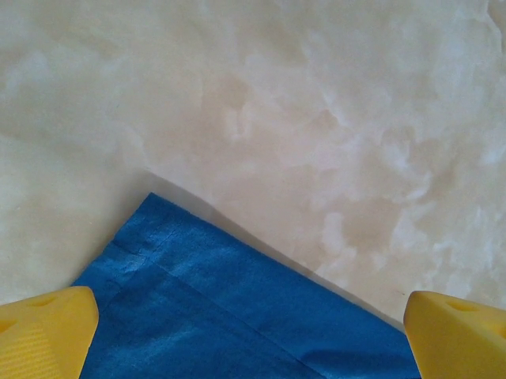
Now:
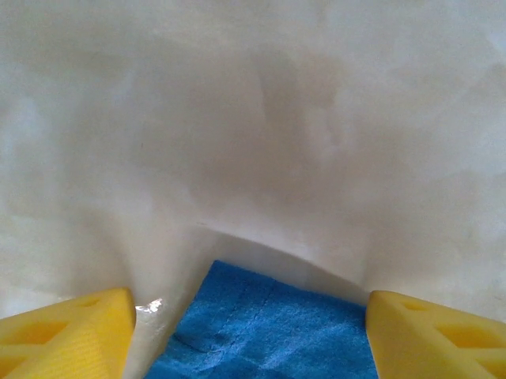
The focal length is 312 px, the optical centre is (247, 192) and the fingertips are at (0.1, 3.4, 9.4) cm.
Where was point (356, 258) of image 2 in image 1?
[242, 209]
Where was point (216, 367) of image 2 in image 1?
[137, 271]
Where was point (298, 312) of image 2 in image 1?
[201, 233]
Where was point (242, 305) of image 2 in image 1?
[166, 222]
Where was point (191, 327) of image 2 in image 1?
[128, 234]
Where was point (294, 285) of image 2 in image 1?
[202, 218]
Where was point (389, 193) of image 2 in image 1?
[266, 171]
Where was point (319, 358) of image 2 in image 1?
[210, 272]
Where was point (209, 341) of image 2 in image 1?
[139, 245]
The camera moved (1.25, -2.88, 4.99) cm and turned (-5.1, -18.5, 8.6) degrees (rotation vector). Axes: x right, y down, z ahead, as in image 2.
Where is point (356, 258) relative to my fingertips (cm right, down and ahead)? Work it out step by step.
Match in image 1: (242, 209)
Lens distortion: small
With the camera's turn undone = (242, 209) rotated by (5.1, 18.5, -8.6) degrees = (346, 174)
Shift in y = 174 − 258 = -84 px
Pixels from centre = 174 − 192 = -18 px
Depth = (focal length × move down − pixels from centre × move ahead) ÷ shift = (312 × (-2.88) − (-18) × 4.99) ÷ (-84) = (-898.56 − (-89.82)) ÷ (-84) = -808.74 ÷ (-84) = 9.6 cm
Right of the camera = (x − centre x) × depth ÷ focal length = (356 − 247) × 9.6 ÷ 312 = 3.4 cm
Down from the camera = (y − centre y) × depth ÷ focal length = (258 − 192) × 9.6 ÷ 312 = 2.0 cm
From the fingertips = (right, down, depth) − fingertips = (3.4, 2.0, 9.6) − (0.1, 3.4, 9.4) = (3.3, -1.4, 0.2) cm
Between the fingers? maybe
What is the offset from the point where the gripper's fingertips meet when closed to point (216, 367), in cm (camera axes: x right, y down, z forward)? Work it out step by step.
Match in image 1: (137, 271)
Lens distortion: small
With the camera's turn undone = (137, 271) rotated by (5.1, 18.5, -8.6) degrees = (253, 246)
Shift in y = 246 − 367 = -121 px
Pixels from centre = 246 − 192 = 54 px
Depth = (focal length × move down − pixels from centre × move ahead) ÷ shift = (312 × (-2.88) − 54 × 4.99) ÷ (-121) = (-898.56 − 269.46) ÷ (-121) = -1168.02 ÷ (-121) = 9.7 cm
Right of the camera = (x − centre x) × depth ÷ focal length = (216 − 247) × 9.7 ÷ 312 = -1.0 cm
Down from the camera = (y − centre y) × depth ÷ focal length = (367 − 192) × 9.7 ÷ 312 = 5.4 cm
From the fingertips = (right, down, depth) − fingertips = (-1.0, 5.4, 9.7) − (0.1, 3.4, 9.4) = (-1.1, 2.0, 0.3) cm
Between the fingers? no
